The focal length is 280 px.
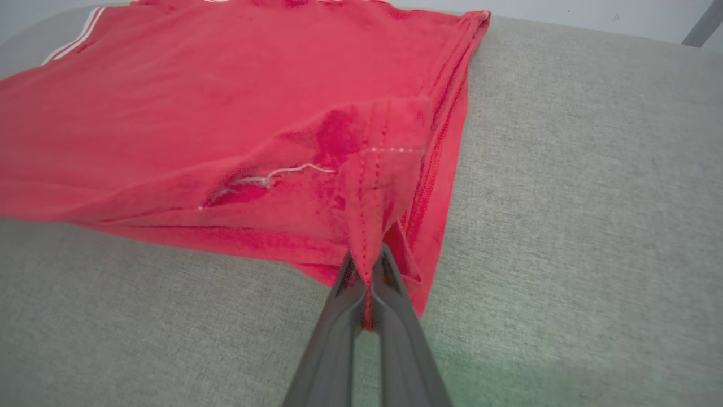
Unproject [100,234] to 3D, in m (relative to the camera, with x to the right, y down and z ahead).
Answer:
(-0.155, 0.006, 0.161)

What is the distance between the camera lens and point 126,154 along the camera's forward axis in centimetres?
18.6

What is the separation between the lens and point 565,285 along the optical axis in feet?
0.420

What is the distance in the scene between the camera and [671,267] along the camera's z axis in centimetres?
12.8

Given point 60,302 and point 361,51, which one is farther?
point 361,51

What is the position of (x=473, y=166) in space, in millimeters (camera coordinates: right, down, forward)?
(65, -34, 163)

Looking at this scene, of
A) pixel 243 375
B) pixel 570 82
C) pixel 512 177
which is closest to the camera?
pixel 243 375

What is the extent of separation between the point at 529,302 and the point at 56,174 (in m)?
0.298

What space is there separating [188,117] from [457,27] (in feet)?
0.742

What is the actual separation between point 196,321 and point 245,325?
0.084ft

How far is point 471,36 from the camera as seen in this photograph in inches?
8.86

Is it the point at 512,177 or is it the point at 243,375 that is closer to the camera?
the point at 243,375

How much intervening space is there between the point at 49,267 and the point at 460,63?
0.993ft

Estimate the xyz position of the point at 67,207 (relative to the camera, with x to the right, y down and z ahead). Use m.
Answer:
(-0.180, -0.010, 0.163)

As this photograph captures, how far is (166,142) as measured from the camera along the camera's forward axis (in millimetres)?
190

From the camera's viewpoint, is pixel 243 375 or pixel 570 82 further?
pixel 570 82

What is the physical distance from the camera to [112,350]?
0.134 metres

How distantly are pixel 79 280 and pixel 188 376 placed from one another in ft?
0.302

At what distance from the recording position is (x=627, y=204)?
0.145 m

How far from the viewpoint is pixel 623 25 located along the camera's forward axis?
373 mm

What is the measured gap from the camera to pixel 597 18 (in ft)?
1.256

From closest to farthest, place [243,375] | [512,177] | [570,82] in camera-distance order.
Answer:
[243,375], [512,177], [570,82]
